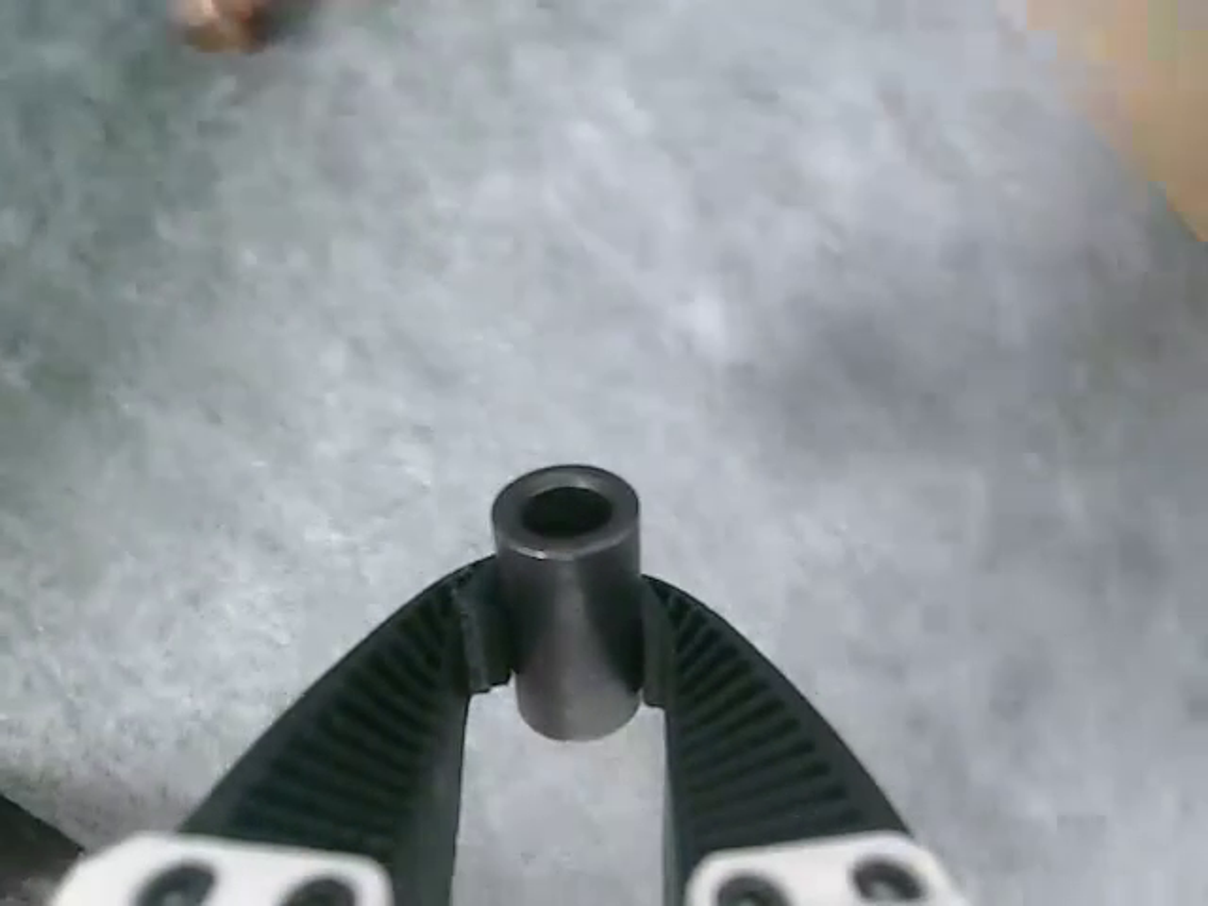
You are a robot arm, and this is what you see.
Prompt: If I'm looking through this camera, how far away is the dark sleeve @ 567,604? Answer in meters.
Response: Looks like 0.113 meters.

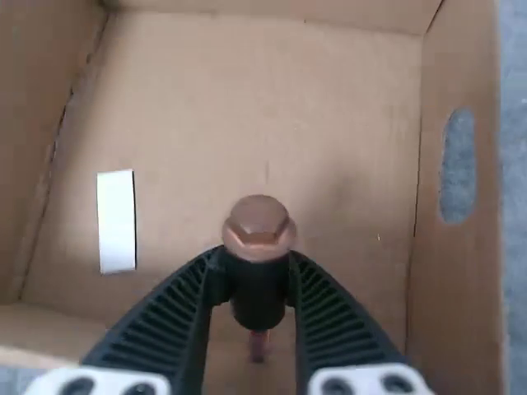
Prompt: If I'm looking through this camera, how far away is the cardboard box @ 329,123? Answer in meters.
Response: Looks like 0.205 meters.

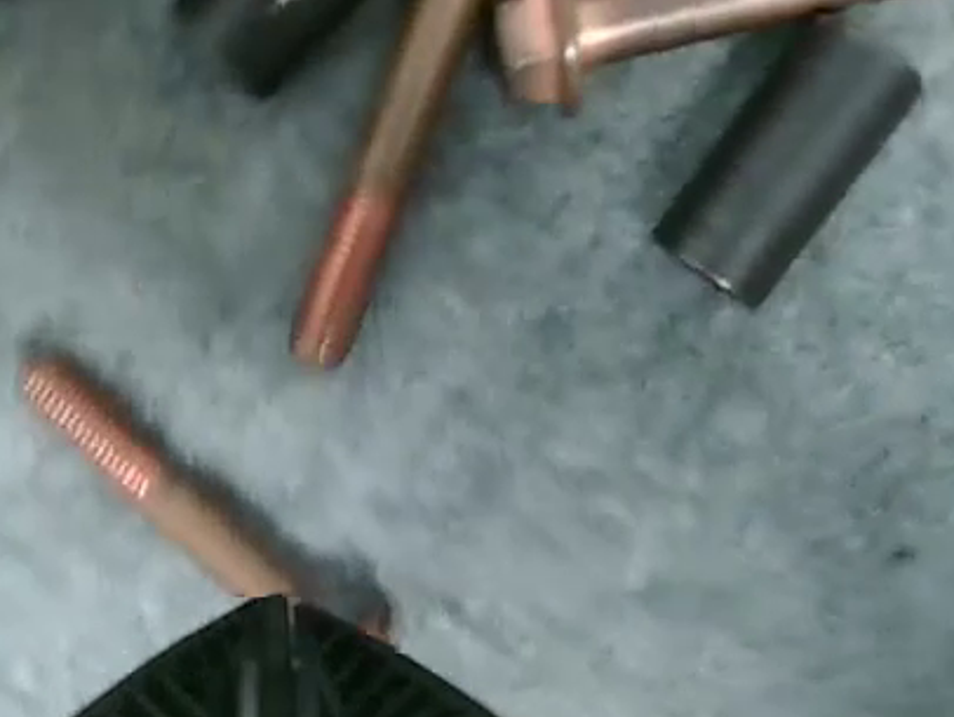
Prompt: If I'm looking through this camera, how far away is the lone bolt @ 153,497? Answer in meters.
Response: Looks like 0.168 meters.

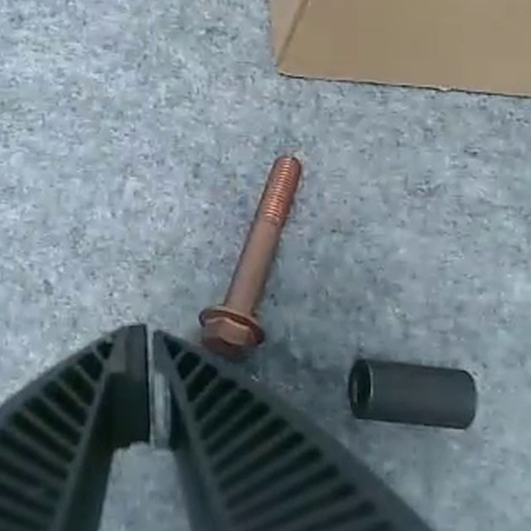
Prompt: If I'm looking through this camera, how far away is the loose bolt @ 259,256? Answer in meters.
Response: Looks like 0.239 meters.

